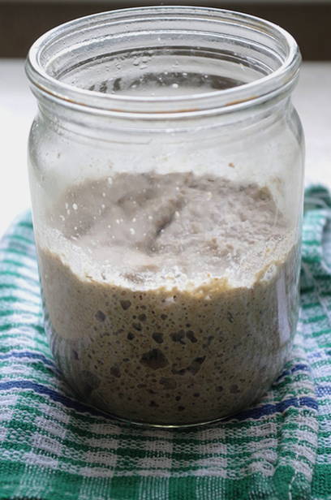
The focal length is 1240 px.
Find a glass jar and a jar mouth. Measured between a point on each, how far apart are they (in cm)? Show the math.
Glass jar: pixel (166, 208), depth ≈ 40.0 cm
Jar mouth: pixel (162, 62), depth ≈ 45.3 cm
Offset in the image plane ≈ 5.5 cm
Depth offset = 45.3 - 40.0 = 5.3 cm
Straight-line distance = √(offset in the image plane² + depth offset²) = √(5.5² + 5.3²) = 7.6 cm
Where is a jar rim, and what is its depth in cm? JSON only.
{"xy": [165, 103], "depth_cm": 36.2}
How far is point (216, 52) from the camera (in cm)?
44.3
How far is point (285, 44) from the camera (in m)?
0.401
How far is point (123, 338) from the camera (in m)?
0.394
